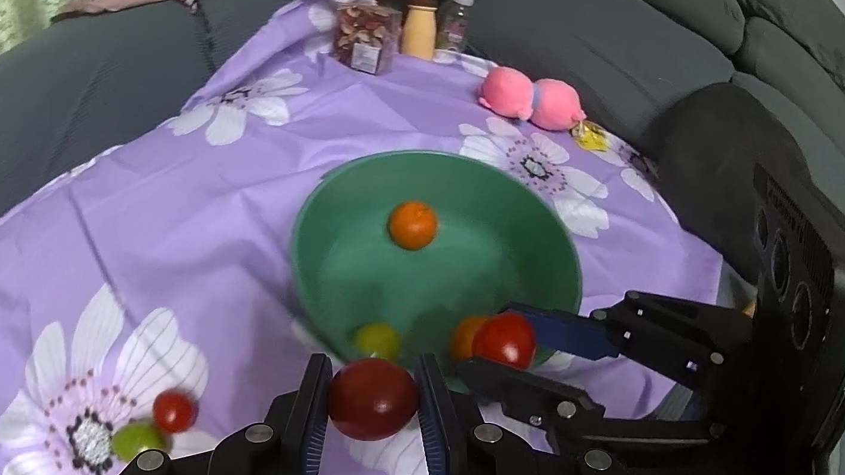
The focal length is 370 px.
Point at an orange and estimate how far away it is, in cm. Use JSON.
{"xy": [412, 224], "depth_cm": 31.4}
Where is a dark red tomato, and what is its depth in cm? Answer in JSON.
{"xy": [372, 397], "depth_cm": 10.2}
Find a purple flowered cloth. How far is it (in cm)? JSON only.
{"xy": [143, 275], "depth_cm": 28.4}
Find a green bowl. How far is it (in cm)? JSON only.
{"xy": [499, 248], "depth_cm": 32.5}
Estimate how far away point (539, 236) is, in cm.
28.3
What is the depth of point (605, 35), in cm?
50.7
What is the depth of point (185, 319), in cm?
24.9
